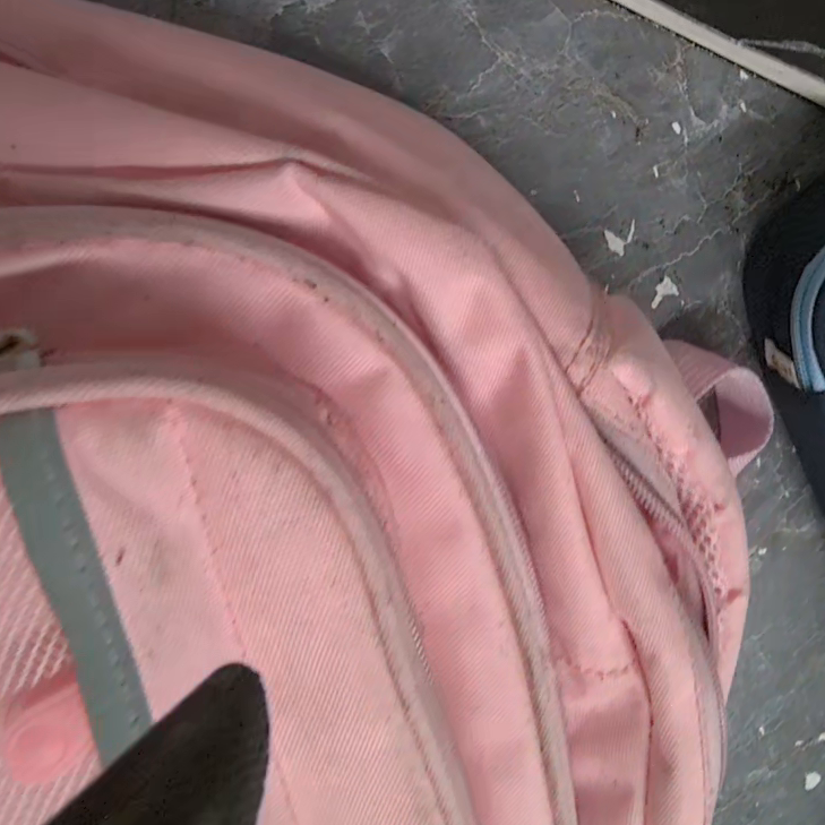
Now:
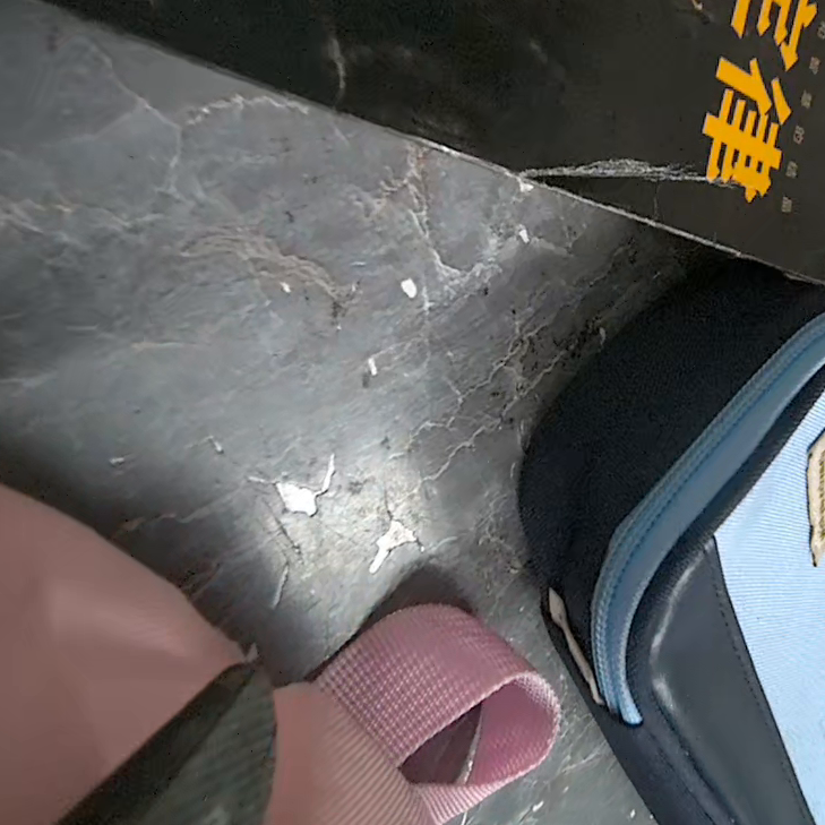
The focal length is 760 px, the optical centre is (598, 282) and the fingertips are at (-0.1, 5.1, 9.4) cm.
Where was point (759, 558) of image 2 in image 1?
out of view
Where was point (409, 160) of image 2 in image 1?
[677, 51]
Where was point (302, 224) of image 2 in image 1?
[622, 80]
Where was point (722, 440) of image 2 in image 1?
out of view
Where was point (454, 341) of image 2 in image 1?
[701, 166]
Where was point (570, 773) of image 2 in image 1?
[787, 536]
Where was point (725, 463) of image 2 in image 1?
out of view
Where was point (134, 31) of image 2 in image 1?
out of view
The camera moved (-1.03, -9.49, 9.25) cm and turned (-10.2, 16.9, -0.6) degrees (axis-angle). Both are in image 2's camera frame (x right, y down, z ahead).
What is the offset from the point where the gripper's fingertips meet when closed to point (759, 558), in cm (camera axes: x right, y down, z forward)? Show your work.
Same point in image 1: out of view, so can't triangulate
Depth by eye ≈ 17.3 cm
Right of the camera ≈ 3.7 cm
Down from the camera ≈ 5.9 cm
Offset = (right, down, depth) − fingertips = (3.7, 5.9, 17.3) − (-0.1, 5.1, 9.4) = (3.8, 0.8, 7.9) cm
Between the fingers? no
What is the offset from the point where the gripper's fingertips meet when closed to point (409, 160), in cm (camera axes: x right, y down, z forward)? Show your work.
Same point in image 1: (677, 51)
Lens distortion: small, but non-square pixels can throw off triangulation
Depth by eye ≈ 14.3 cm
Right of the camera = (x − centre x) × depth / focal length = (409 − 598) × 14.3 / 760 = -3.6 cm
Down from the camera = (y − centre y) × depth / focal length = (160 − 282) × 14.3 / 760 = -2.3 cm
Offset = (right, down, depth) − fingertips = (-3.6, -2.3, 14.3) − (-0.1, 5.1, 9.4) = (-3.5, -7.4, 4.9) cm
Between the fingers? no
